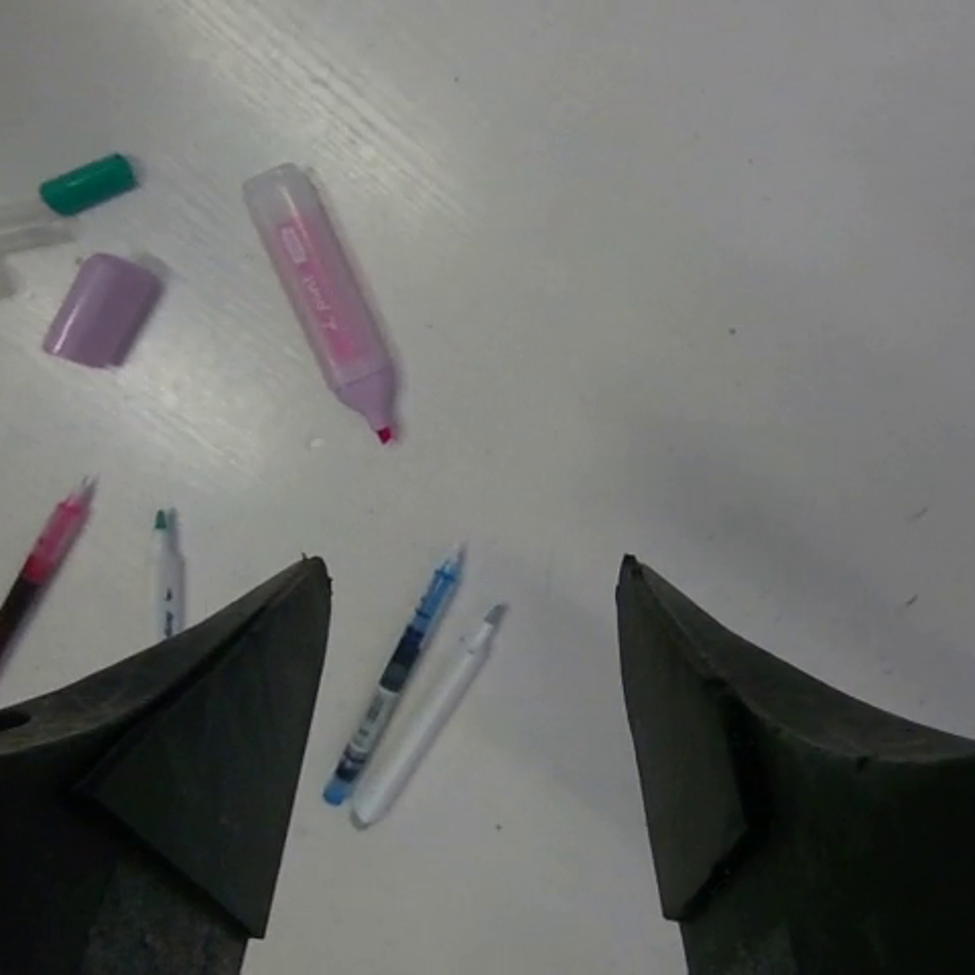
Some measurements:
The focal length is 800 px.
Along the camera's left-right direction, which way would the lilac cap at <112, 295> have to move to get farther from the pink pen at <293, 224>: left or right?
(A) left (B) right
(A) left
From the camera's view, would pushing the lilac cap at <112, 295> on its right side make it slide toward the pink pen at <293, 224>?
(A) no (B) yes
(A) no
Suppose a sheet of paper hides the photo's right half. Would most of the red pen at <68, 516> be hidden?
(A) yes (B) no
(B) no
